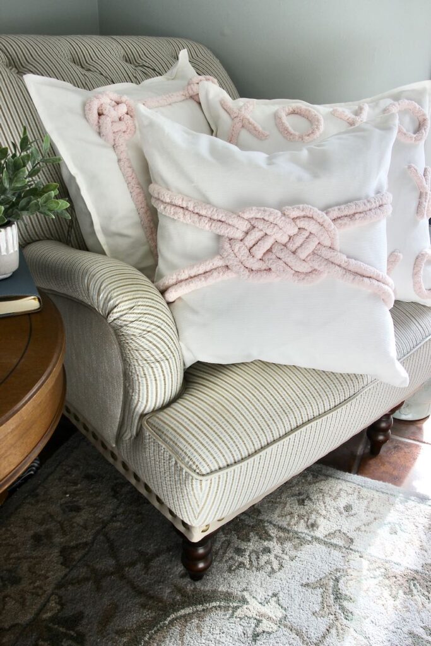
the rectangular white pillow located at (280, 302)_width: 0.5 metres
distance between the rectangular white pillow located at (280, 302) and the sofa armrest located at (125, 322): 0.3 metres
